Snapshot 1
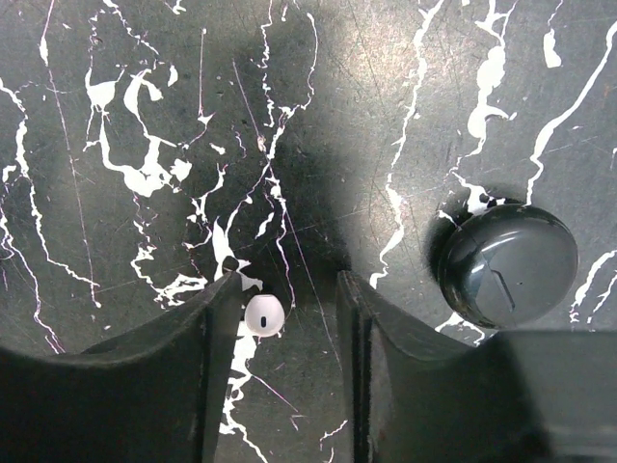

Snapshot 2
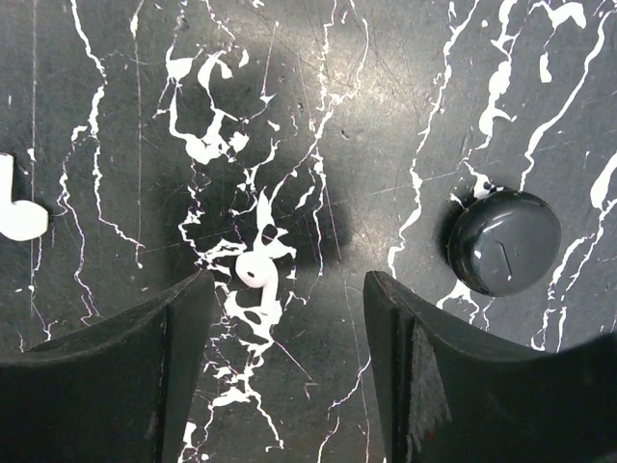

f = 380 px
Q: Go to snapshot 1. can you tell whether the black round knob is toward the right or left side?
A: Right
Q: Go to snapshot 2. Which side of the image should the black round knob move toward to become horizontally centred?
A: Left
